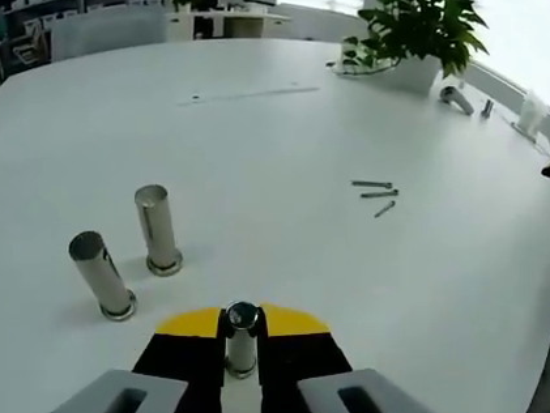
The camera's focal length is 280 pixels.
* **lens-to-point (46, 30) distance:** 104.6 inches.
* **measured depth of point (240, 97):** 17.3 inches.
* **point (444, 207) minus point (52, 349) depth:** 7.0 inches.
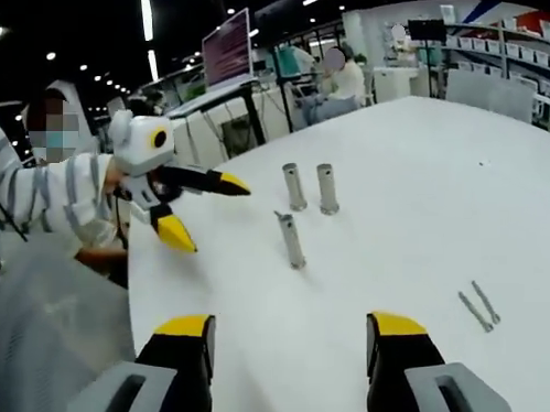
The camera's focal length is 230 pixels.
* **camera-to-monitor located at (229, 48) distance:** 24.9 inches.
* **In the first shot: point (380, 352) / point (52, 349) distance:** 8.4 inches.
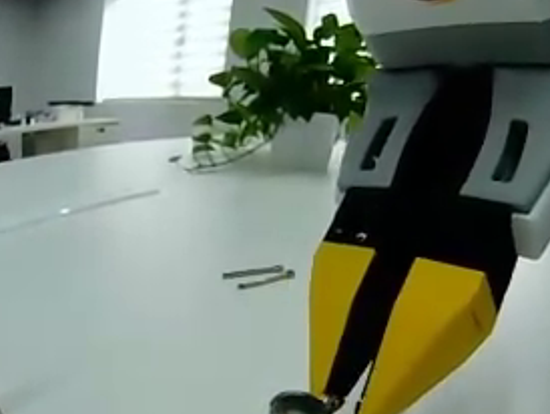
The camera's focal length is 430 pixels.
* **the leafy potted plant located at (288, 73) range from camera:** 33.8 inches.
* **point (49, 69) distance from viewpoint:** 179.3 inches.
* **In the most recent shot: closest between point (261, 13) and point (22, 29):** Point (261, 13).
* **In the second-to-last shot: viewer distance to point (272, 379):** 5.7 inches.
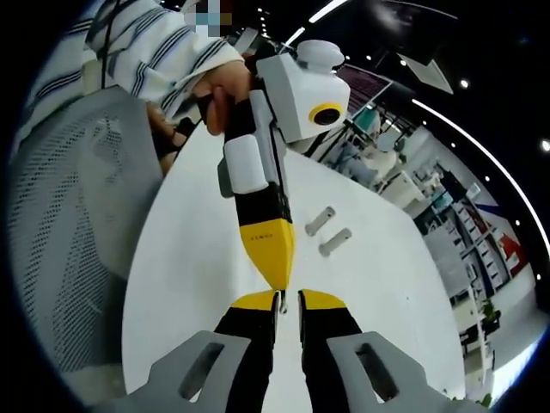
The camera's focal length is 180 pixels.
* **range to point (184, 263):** 7.4 inches.
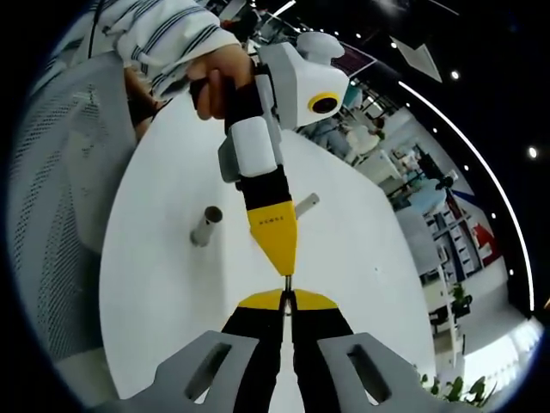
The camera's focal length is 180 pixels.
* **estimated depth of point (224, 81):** 4.3 inches.
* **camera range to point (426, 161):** 110.9 inches.
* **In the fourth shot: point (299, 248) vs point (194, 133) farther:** Point (194, 133).
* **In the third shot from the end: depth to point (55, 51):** 175.6 inches.
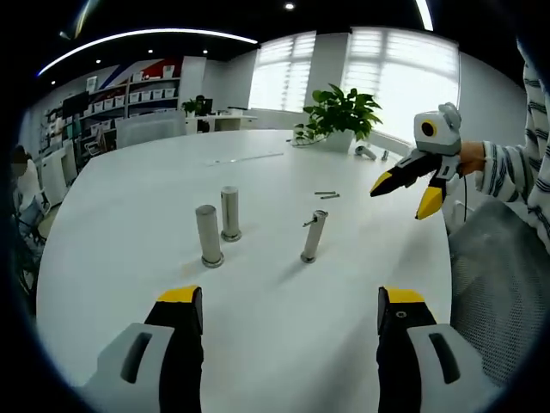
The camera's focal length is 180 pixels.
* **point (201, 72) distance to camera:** 144.0 inches.
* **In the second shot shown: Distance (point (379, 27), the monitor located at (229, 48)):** 208.1 inches.
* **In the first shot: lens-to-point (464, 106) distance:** 27.0 inches.
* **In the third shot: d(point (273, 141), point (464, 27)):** 30.3 inches.
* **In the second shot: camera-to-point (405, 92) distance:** 107.9 inches.
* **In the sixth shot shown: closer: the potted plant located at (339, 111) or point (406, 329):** Point (406, 329).
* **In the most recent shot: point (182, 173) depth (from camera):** 14.9 inches.
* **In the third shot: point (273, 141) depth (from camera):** 35.1 inches.
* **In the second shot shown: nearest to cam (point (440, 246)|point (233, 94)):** Point (440, 246).
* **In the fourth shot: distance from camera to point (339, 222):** 16.9 inches.
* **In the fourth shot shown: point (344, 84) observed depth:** 4.3 inches.
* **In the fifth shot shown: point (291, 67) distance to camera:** 3.8 inches.
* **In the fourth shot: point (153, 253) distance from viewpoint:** 6.7 inches.
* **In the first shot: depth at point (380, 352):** 6.3 inches.
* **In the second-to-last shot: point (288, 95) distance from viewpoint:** 4.6 inches.
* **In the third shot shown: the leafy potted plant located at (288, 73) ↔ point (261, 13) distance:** 91.2 inches.
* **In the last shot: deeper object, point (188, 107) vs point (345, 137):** Point (188, 107).
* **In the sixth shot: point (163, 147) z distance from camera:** 23.2 inches.
